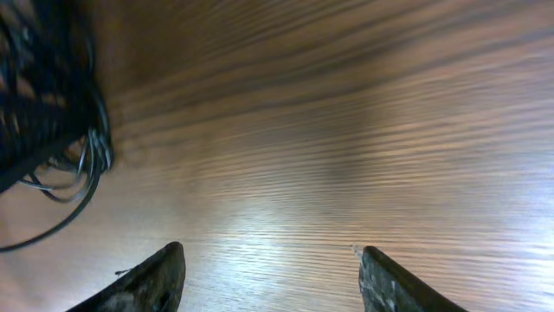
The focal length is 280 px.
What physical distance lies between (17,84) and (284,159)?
0.486 feet

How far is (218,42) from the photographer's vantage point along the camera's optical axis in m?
0.13

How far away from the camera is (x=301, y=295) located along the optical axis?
0.526 feet

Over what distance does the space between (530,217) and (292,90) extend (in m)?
0.10

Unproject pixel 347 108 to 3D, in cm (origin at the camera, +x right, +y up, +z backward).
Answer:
(2.9, 1.8, -11.2)

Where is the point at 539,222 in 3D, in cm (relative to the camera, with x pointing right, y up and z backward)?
(9.0, -2.3, -9.4)

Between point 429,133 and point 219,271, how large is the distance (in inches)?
6.13

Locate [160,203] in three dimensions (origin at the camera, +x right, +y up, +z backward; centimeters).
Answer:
(-7.9, -3.4, -19.5)

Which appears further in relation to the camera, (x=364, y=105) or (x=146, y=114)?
(x=146, y=114)

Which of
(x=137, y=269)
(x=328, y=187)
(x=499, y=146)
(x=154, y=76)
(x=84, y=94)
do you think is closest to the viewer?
(x=137, y=269)

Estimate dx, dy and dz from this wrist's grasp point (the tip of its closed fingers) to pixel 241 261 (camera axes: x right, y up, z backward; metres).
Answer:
(-0.020, -0.031, -0.080)

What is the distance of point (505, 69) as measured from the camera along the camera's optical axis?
0.09m

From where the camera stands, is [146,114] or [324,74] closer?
[324,74]

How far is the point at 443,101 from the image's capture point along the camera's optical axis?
0.10 m

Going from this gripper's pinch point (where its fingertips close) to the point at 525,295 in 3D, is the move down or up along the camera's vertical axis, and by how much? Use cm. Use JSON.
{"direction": "down", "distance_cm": 1.7}

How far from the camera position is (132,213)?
0.717ft

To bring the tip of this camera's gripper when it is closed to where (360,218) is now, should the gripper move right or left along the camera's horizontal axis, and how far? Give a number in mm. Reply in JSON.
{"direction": "right", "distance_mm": 39}

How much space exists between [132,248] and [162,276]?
192 mm

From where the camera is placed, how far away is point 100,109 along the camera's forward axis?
187 millimetres

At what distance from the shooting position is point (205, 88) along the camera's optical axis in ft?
0.47

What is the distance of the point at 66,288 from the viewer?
36.2 centimetres

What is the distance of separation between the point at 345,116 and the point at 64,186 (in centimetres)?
27.2

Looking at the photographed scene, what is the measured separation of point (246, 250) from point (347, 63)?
121 millimetres

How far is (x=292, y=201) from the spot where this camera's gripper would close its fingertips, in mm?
48

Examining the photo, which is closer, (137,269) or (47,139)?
(137,269)

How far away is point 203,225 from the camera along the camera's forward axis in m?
0.18

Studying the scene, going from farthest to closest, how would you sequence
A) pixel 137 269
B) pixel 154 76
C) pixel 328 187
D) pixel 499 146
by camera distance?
pixel 154 76
pixel 328 187
pixel 499 146
pixel 137 269
